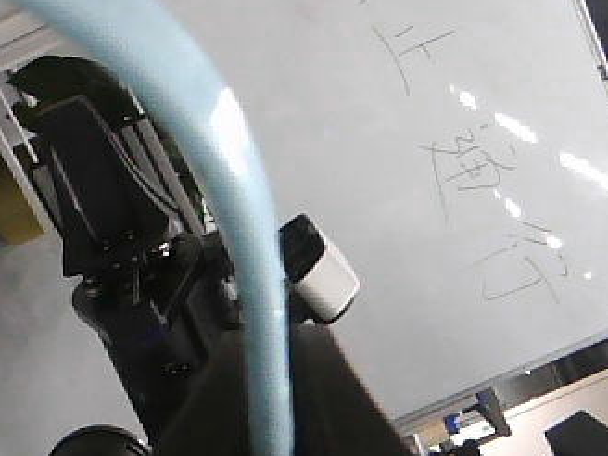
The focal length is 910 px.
Prompt: distance camera the whiteboard at 443,110
Reply in plain English.
Response: Measured from the camera, the whiteboard at 443,110 is 6.5 feet away.

Prompt: Give me the direct distance from the surface at 566,162 to the whiteboard at 443,110. Reply in plain English.
Response: The whiteboard at 443,110 lies at a distance from the surface at 566,162 of about 1.0 feet.

Prompt: From the viewpoint of this shot, is the surface at 356,145 under 3 feet away?
Response: No.

Prompt: Find the distance between the surface at 594,67 and the camera. Reply in plain English.
Response: The z-distance from the camera to the surface at 594,67 is 6.5 feet.

